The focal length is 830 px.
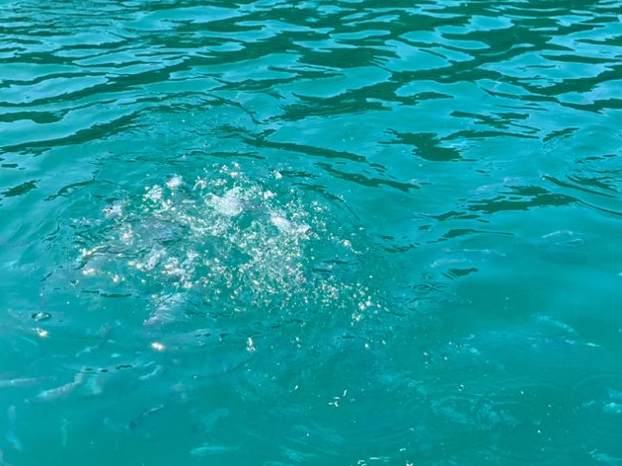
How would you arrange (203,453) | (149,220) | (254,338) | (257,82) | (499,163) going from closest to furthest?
(203,453), (254,338), (149,220), (499,163), (257,82)

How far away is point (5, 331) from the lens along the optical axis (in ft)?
27.1

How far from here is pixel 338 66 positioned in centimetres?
1586

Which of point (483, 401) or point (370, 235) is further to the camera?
point (370, 235)

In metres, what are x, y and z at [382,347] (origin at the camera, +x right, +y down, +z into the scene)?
(0.70, 1.12, 8.12)

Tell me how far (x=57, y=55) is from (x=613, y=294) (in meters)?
11.2

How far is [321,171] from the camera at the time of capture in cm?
1162

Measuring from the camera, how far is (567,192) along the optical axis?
11.3 meters

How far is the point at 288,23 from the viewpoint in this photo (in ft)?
59.1

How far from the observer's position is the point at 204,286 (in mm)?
8878

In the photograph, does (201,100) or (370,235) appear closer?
(370,235)

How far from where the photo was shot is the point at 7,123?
13.2 m

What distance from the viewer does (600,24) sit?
18.2 meters

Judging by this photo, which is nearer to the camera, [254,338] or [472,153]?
[254,338]

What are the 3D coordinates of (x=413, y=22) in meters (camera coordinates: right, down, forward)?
(2.17, -4.45, 18.33)

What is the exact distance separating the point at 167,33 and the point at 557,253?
10.1m

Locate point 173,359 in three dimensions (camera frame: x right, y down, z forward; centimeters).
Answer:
(-133, 122, 792)

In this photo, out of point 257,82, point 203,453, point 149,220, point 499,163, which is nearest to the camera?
point 203,453

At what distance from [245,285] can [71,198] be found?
10.2 feet

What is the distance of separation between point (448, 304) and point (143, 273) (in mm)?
3323

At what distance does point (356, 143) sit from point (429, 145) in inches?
43.1

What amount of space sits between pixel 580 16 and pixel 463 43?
3.33 metres

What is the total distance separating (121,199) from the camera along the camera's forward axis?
10.6 meters
